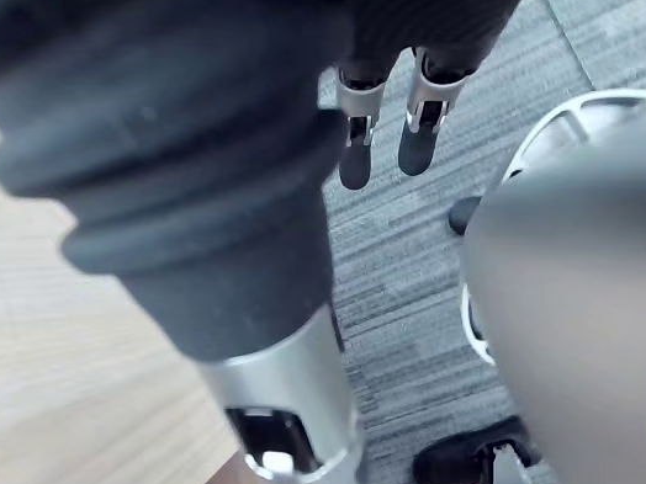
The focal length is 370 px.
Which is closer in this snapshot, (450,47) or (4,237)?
(450,47)

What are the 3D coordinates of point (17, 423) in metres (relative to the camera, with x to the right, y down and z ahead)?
(-0.185, 0.110, 0.207)

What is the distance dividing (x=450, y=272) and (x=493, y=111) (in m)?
0.246

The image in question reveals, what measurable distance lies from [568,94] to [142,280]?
0.677m

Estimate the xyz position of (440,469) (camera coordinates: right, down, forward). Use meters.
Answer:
(0.169, 0.330, 0.545)

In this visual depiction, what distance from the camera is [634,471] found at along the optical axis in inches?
4.96

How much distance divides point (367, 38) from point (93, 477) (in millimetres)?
312

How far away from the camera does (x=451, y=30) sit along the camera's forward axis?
0.258 feet

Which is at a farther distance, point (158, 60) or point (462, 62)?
point (462, 62)

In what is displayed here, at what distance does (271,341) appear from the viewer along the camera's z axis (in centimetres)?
5.7

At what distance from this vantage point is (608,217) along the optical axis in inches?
4.80

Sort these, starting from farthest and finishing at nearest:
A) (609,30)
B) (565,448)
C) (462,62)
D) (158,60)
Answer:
(609,30)
(565,448)
(462,62)
(158,60)

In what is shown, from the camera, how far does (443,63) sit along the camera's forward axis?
12.1 centimetres

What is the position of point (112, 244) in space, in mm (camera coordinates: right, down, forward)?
(-27, 0, 46)

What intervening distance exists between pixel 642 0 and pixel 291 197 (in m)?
0.758

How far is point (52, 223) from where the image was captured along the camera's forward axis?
0.291m

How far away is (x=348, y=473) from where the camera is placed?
3.13 inches

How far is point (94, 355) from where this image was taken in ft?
0.923

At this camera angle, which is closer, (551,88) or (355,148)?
(355,148)

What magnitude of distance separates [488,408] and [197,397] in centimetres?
41.7

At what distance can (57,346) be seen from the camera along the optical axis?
0.253m

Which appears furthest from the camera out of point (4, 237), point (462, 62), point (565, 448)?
point (4, 237)

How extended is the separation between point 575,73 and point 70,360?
0.705 metres
